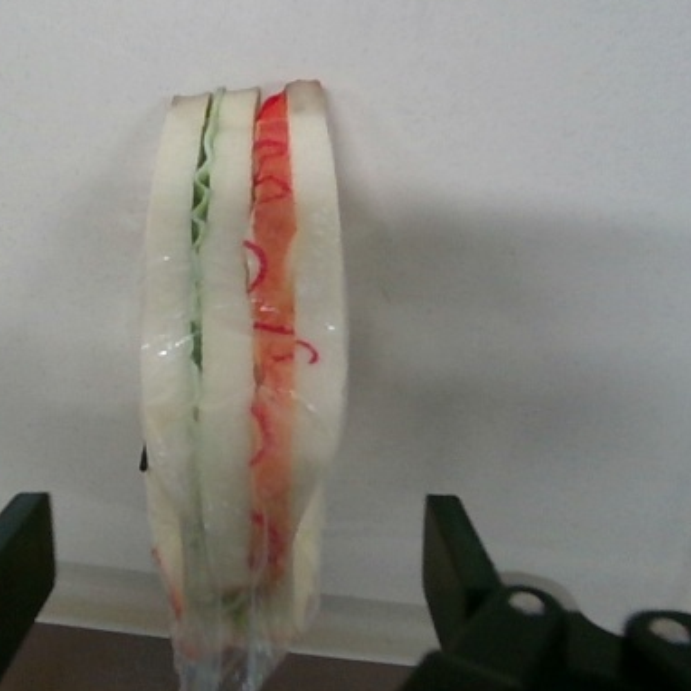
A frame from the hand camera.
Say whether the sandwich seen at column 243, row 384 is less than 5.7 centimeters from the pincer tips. yes
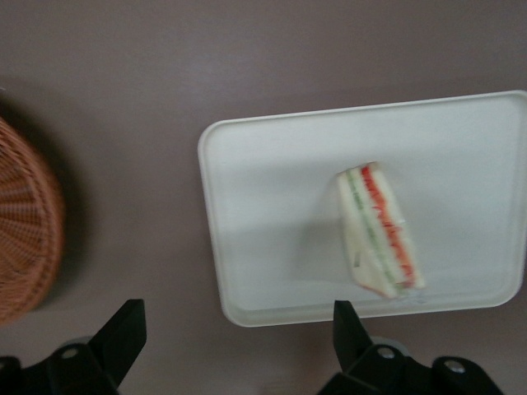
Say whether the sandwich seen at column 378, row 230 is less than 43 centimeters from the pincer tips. yes
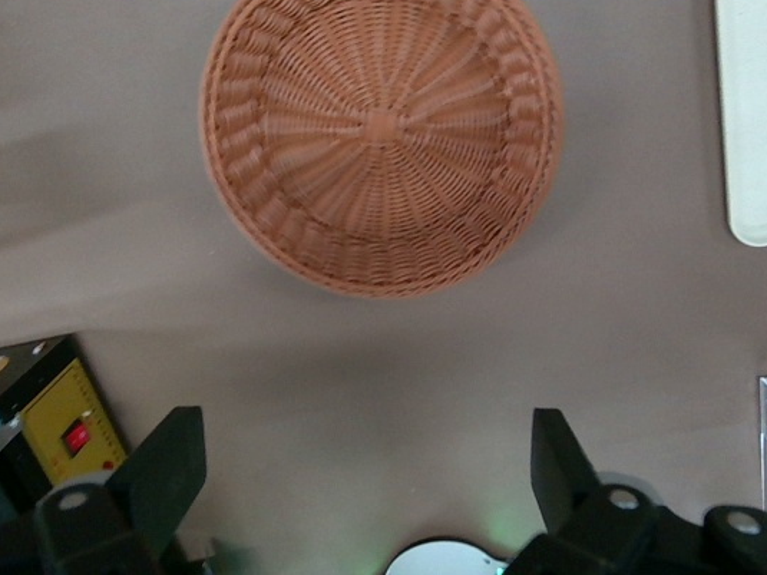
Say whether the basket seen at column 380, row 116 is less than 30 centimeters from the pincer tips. no
